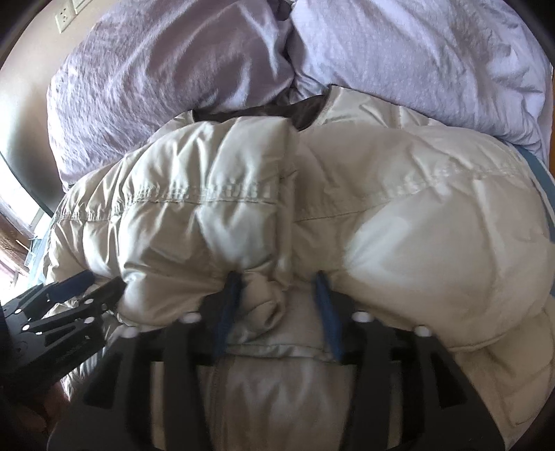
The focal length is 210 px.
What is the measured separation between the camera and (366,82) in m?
0.20

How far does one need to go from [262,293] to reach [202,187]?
2.39 inches

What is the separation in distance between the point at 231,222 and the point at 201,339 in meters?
0.05

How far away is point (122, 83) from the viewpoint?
7.55 inches

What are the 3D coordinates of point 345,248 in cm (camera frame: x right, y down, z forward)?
(4.1, 1.4, 12.1)

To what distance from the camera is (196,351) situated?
6.2 cm

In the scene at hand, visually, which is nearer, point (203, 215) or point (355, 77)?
point (203, 215)

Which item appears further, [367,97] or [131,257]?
[367,97]

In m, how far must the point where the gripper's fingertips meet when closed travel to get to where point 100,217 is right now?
0.17

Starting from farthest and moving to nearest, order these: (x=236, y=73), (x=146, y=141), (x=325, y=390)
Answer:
(x=146, y=141) > (x=236, y=73) > (x=325, y=390)

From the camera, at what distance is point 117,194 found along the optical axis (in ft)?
0.45

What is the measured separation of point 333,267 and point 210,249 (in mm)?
68

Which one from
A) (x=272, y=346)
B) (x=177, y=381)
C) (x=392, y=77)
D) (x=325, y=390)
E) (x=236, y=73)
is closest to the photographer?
(x=177, y=381)

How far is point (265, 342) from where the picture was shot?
0.293ft

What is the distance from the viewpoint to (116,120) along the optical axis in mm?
233

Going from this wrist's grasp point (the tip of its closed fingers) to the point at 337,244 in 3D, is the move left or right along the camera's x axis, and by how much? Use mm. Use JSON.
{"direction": "right", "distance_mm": 35}

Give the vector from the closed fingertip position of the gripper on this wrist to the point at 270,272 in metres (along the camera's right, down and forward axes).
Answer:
(-0.004, -0.013, -0.027)

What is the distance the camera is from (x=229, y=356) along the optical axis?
0.09m

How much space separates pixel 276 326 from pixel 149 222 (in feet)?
0.29

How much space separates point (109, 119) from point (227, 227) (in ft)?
1.07

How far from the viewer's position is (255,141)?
0.334 feet

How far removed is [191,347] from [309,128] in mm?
216

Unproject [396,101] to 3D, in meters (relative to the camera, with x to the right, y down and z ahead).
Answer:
(0.152, -0.157, 0.204)

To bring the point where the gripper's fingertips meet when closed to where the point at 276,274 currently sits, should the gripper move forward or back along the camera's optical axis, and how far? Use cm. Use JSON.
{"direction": "back", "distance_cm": 2.6}

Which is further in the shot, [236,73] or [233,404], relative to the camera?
[236,73]

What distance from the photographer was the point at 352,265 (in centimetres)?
11.4

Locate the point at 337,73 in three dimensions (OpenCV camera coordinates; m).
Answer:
(0.075, -0.188, 0.206)
